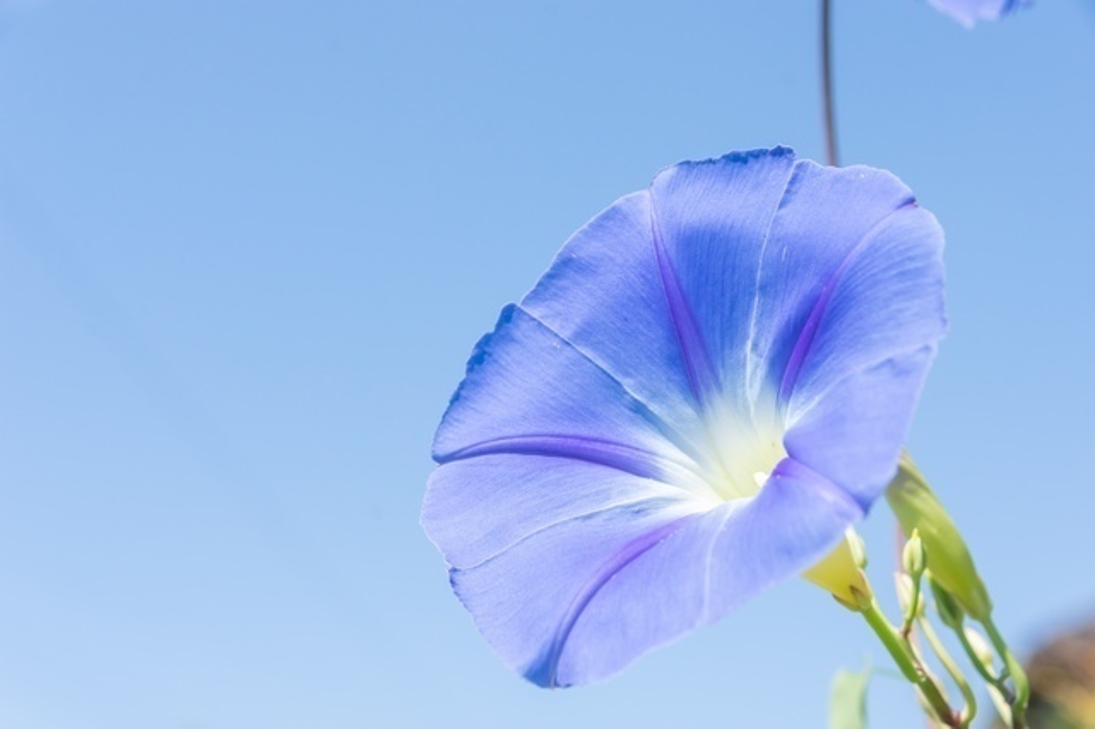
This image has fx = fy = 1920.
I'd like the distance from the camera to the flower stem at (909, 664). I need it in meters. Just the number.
0.23
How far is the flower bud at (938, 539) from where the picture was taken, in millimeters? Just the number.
251
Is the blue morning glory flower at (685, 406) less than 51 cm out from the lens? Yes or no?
Yes
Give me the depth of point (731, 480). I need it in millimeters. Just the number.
267
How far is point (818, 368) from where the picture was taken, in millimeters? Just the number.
235
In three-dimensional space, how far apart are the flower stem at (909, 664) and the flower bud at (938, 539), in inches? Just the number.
1
